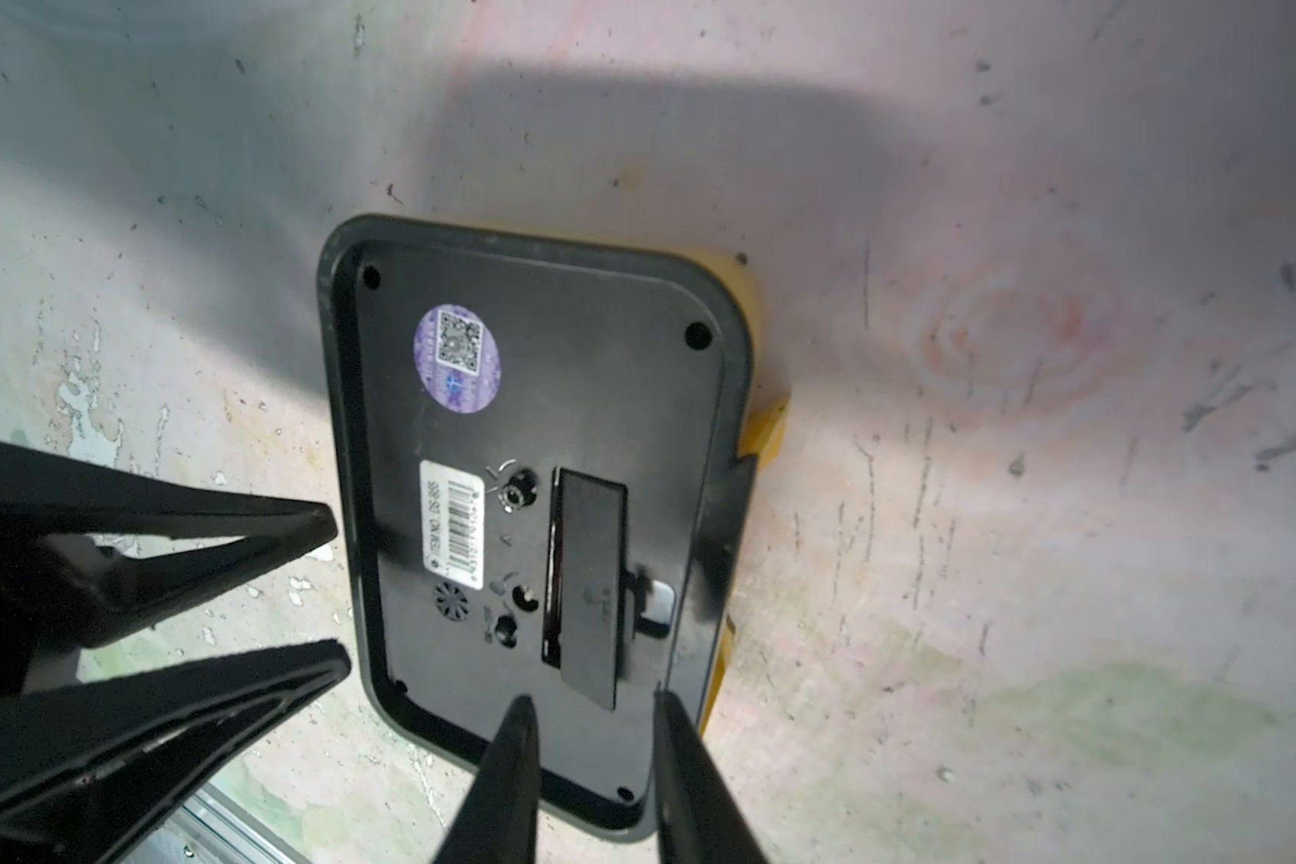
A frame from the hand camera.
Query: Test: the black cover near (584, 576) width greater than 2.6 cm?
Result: no
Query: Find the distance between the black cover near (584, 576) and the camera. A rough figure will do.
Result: Approximately 13 cm.
